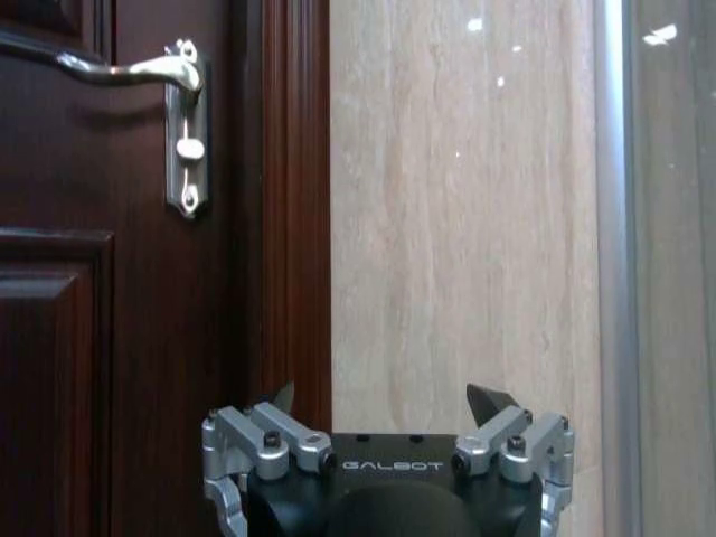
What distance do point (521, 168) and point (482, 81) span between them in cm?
10.6

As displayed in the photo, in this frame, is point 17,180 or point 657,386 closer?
point 17,180

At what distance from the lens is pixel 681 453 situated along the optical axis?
50.7 cm

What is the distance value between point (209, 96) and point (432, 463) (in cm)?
37.8

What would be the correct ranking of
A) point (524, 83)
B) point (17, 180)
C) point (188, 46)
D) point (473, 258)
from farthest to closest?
point (524, 83), point (473, 258), point (188, 46), point (17, 180)

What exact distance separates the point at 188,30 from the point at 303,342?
282mm

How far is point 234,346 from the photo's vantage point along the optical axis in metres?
0.37

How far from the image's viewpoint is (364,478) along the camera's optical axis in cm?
11.8

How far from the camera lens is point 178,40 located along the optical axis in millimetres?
383

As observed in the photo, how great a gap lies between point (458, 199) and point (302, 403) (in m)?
0.26

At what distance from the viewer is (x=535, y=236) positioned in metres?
0.51

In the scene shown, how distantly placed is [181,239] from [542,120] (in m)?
0.50

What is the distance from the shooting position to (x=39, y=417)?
0.32m

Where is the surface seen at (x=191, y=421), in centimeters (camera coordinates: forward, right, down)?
(37.8, -17.7, 11.9)

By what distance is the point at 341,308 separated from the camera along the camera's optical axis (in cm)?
36.7

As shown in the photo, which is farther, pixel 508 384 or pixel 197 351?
pixel 508 384

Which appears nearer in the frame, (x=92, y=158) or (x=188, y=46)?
(x=92, y=158)

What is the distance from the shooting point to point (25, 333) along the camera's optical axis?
1.055ft

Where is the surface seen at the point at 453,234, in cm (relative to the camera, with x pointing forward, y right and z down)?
(44.1, 11.2, -3.2)

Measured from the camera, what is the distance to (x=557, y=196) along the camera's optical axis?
53.9 centimetres

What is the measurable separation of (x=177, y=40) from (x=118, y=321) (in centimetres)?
22.6

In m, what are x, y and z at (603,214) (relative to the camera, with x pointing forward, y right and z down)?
(0.579, 0.389, -0.066)

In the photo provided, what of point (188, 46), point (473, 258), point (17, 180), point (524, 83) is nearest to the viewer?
point (17, 180)
